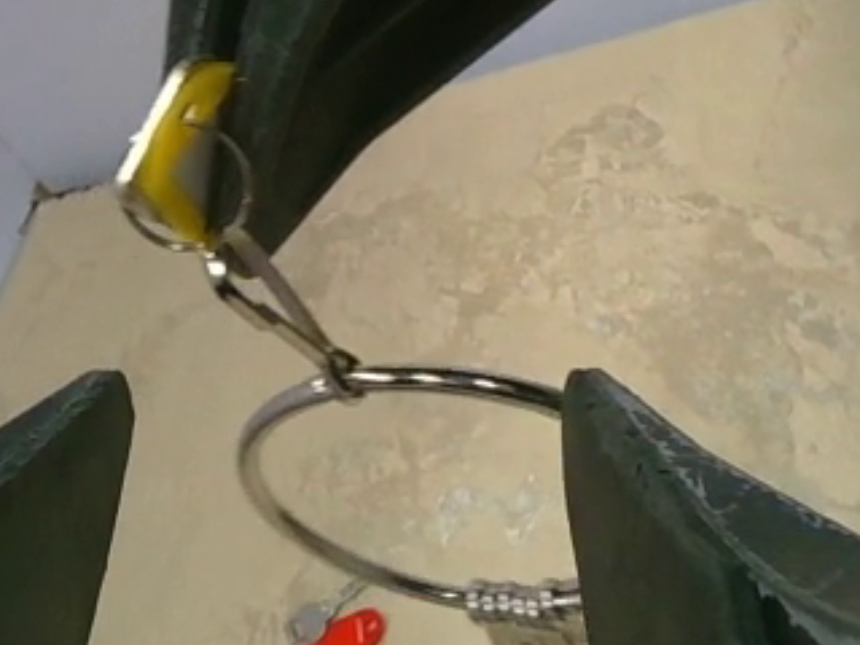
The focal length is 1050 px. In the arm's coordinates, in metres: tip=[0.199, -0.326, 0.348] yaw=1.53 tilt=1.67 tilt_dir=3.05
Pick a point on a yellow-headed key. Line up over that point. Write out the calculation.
Yellow-headed key: pixel (162, 173)
Spot straight below the gripper: below the image
Gap right in the image ≈ -0.006 m
Gap up in the image ≈ 0.012 m
Image right, in the arm's axes = (cos(yaw), sin(yaw)) = (cos(1.53), sin(1.53)) = (0.041, 0.999)
Image up, in the arm's axes = (-sin(yaw), cos(yaw)) = (-0.999, 0.041)
Move = gap right × image right + gap up × image up = -0.006 × (0.041, 0.999) + 0.012 × (-0.999, 0.041) = (-0.012, -0.006) m
New position = tip + move = (0.199, -0.326) + (-0.012, -0.006) = (0.187, -0.332) m
Distance to move = √((-0.012)² + (-0.006)²) = 0.013 m
Lined up before moving (within 0.02 m)? 0.013 < 0.02, so yes
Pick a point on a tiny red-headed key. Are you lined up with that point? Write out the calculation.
Tiny red-headed key: pixel (353, 635)
Spot straight below the gripper: below the image
Gap right in the image ≈ -0.166 m
Gap up in the image ≈ 0.150 m
Image right, in the arm's axes = (cos(yaw), sin(yaw)) = (cos(1.53), sin(1.53)) = (0.041, 0.999)
Image up, in the arm's axes = (-sin(yaw), cos(yaw)) = (-0.999, 0.041)
Move = gap right × image right + gap up × image up = -0.166 × (0.041, 0.999) + 0.150 × (-0.999, 0.041) = (-0.157, -0.160) m
New position = tip + move = (0.199, -0.326) + (-0.157, -0.160) = (0.042, -0.486) m
Distance to move = √((-0.157)² + (-0.160)²) = 0.224 m
Lined up (within 0.02 m)? 0.224 ≥ 0.02, so no
